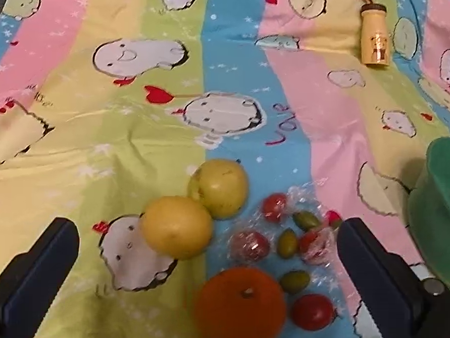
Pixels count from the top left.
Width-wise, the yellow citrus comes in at 6cm.
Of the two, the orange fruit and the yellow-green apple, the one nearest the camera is the orange fruit.
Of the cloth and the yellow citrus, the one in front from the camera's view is the yellow citrus.
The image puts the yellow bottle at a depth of 59cm.
